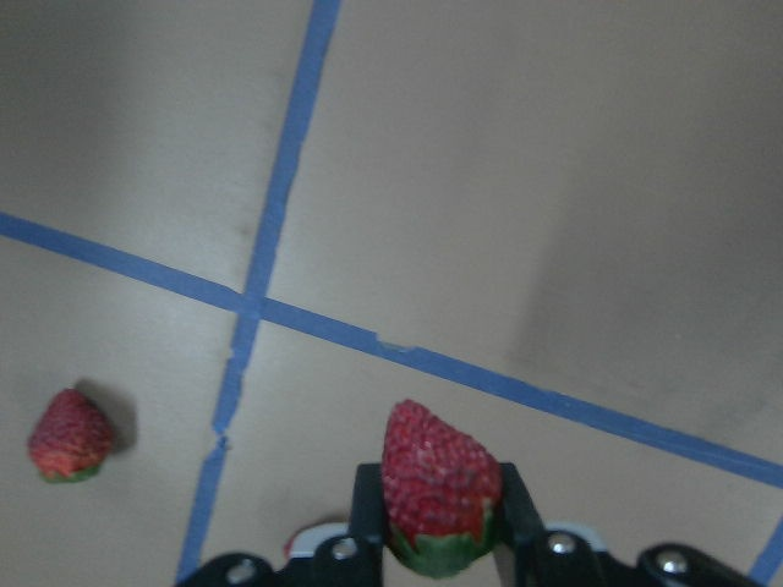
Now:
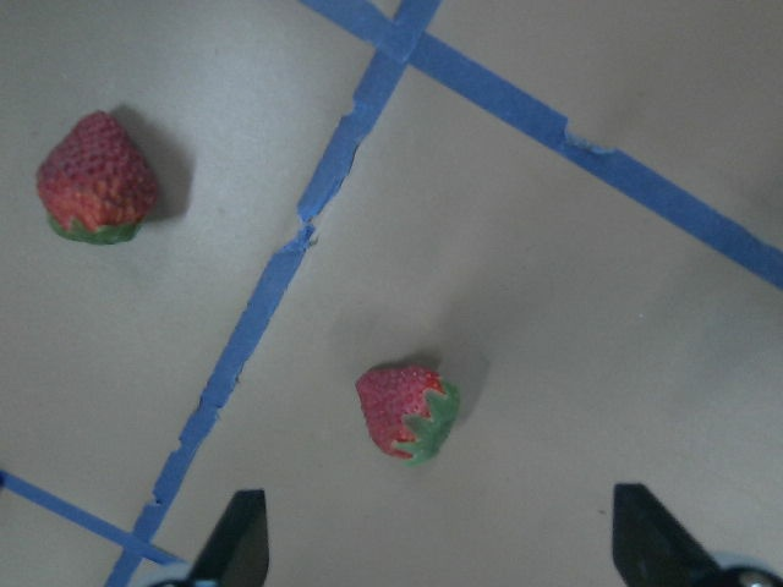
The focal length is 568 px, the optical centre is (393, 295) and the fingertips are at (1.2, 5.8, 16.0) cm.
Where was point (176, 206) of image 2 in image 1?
[129, 439]
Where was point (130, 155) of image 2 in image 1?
[86, 418]
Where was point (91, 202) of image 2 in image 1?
[63, 458]
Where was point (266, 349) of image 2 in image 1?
[214, 532]
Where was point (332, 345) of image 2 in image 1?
[260, 520]
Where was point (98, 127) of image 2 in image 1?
[63, 403]
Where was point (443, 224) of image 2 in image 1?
[315, 417]
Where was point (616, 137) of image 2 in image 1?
[413, 339]
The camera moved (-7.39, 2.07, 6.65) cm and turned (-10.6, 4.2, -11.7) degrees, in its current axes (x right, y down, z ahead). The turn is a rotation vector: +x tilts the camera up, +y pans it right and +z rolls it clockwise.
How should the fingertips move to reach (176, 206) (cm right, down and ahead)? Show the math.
Same point in image 1: (129, 439)
Lens distortion: small
With the camera's turn undone = (129, 439) rotated by (10.6, -4.2, 11.7) degrees = (69, 274)
Shift in x = 69 - 176 = -107 px
Pixels from centre = 69 - 393 = -324 px
Depth = (focal length * move right - pixels from centre * move ahead) / shift = (568 * (-7.39) - (-324) * 6.65) / (-107) = (-4197.52 - (-2154.6)) / (-107) = -2042.92 / (-107) = 19.1 cm
Right of the camera = (x - centre x) * depth / focal length = (176 - 393) * 19.1 / 568 = -7.3 cm
Down from the camera = (y - centre y) * depth / focal length = (206 - 295) * 19.1 / 568 = -3.0 cm
Offset = (right, down, depth) - fingertips = (-7.3, -3.0, 19.1) - (1.2, 5.8, 16.0) = (-8.5, -8.8, 3.1) cm
Is that point where the fingertips would close? no
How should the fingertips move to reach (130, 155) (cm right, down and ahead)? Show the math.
Same point in image 1: (86, 418)
Lens distortion: small
With the camera's turn undone = (86, 418) rotated by (10.6, -4.2, 11.7) degrees = (26, 244)
Shift in x = 26 - 130 = -104 px
Pixels from centre = 26 - 393 = -367 px
Depth = (focal length * move right - pixels from centre * move ahead) / shift = (568 * (-7.39) - (-367) * 6.65) / (-104) = (-4197.52 - (-2440.55)) / (-104) = -1756.97 / (-104) = 16.9 cm
Right of the camera = (x - centre x) * depth / focal length = (130 - 393) * 16.9 / 568 = -7.8 cm
Down from the camera = (y - centre y) * depth / focal length = (155 - 295) * 16.9 / 568 = -4.2 cm
Offset = (right, down, depth) - fingertips = (-7.8, -4.2, 16.9) - (1.2, 5.8, 16.0) = (-9.0, -10.0, 0.9) cm
Is that point where the fingertips would close? no
